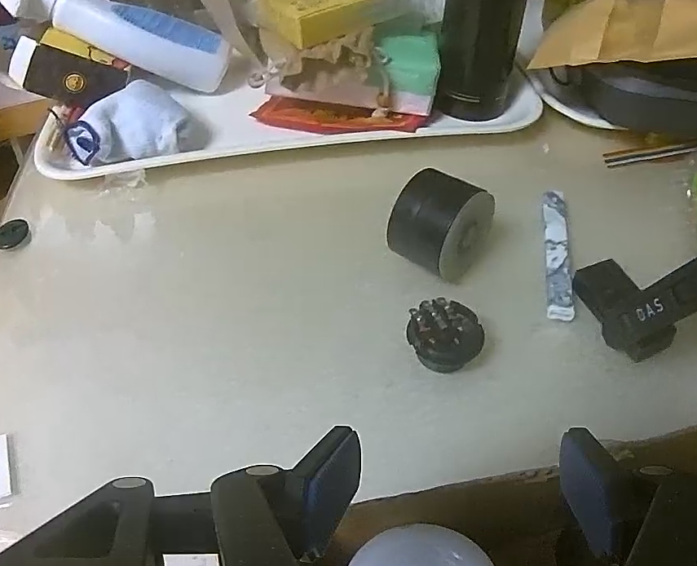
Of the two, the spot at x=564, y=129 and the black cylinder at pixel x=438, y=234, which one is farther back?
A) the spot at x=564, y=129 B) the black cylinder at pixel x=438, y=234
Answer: A
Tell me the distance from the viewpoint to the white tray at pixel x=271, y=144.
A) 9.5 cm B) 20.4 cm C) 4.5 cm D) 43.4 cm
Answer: D
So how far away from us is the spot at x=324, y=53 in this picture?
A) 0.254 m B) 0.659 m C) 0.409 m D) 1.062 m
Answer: C
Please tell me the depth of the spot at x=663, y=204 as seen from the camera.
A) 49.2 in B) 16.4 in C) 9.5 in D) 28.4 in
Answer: B
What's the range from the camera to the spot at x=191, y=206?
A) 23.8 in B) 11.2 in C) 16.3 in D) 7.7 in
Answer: C
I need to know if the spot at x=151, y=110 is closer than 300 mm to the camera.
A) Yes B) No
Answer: B
